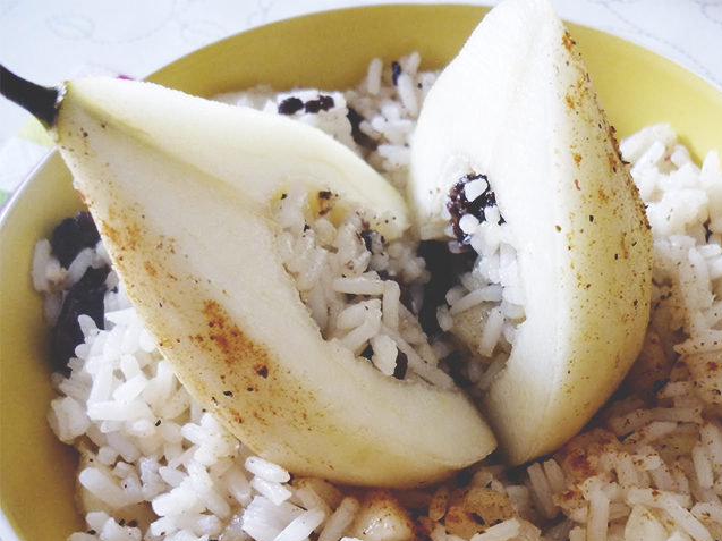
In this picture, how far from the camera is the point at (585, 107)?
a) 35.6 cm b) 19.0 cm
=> b
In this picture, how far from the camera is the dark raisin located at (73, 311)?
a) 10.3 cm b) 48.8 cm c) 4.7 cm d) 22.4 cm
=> d
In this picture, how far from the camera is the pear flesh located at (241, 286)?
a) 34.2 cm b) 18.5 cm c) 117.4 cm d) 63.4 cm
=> b
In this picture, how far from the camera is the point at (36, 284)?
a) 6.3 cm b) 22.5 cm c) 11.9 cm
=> b
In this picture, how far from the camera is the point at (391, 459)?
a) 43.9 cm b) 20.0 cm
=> b
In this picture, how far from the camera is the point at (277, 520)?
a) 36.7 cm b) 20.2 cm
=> b
